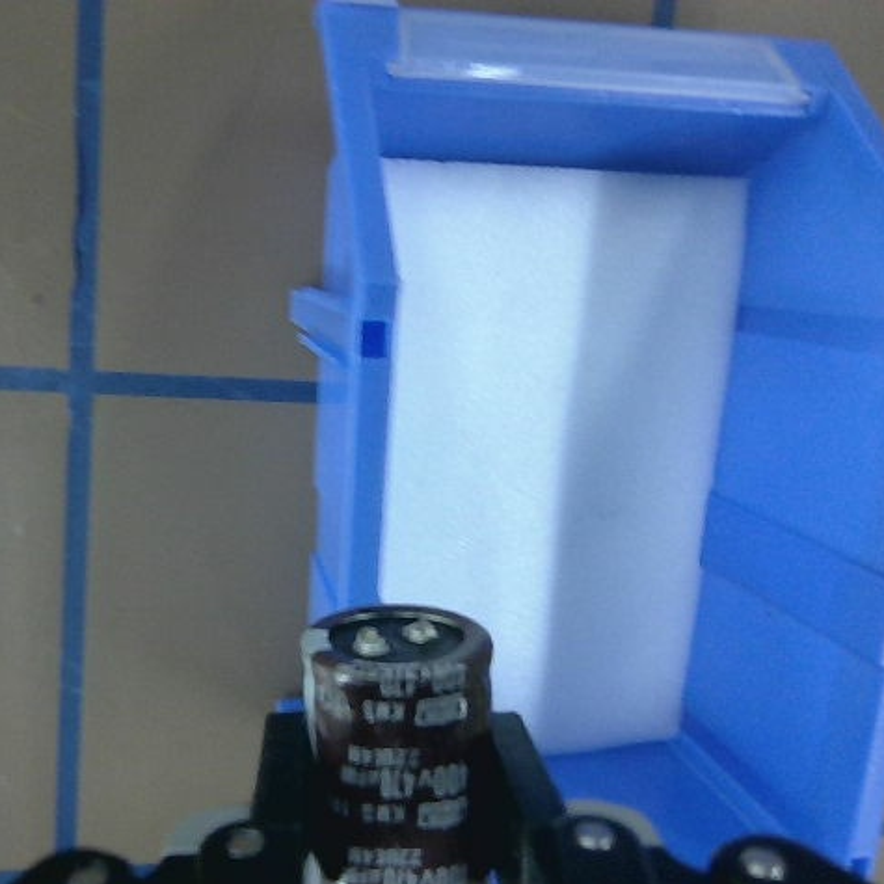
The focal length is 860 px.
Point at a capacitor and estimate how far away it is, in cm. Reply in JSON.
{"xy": [395, 674], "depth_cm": 12.6}
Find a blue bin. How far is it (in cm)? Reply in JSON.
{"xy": [784, 749], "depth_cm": 35.5}
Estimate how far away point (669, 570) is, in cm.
40.6
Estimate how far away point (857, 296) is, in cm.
31.8
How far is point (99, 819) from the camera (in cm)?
39.8
